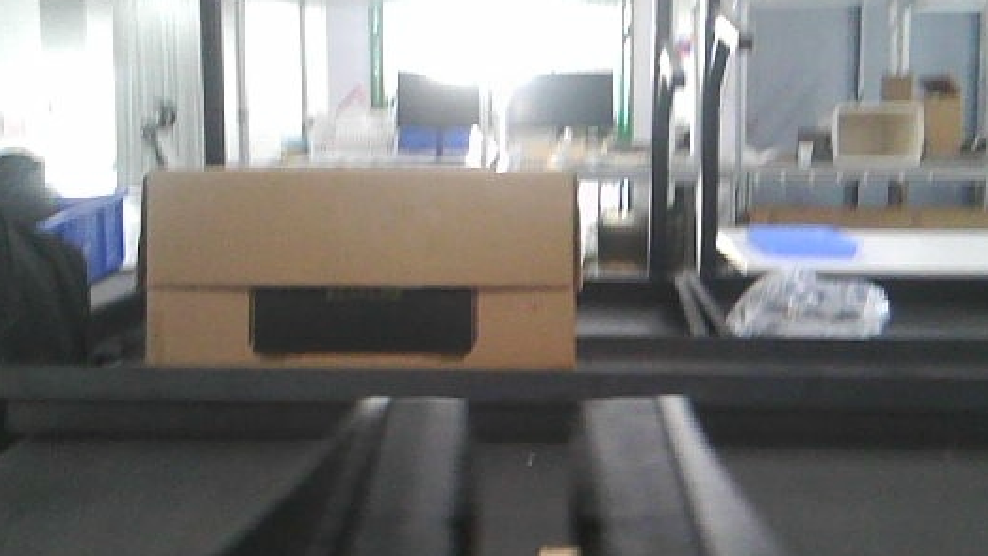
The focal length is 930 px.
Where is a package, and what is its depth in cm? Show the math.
Position in the image: (789, 302)
Edges: (736, 303), (889, 303)
Span in the image = 889 − 736 = 153 px
True span ≈ 27.5 cm
Distance = focal length × true span ÷ span in the image = 930 × 27.5 ÷ 153 = 167.2 cm
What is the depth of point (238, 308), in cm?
105.9
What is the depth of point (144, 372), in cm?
102.0
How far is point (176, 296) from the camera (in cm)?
105.7
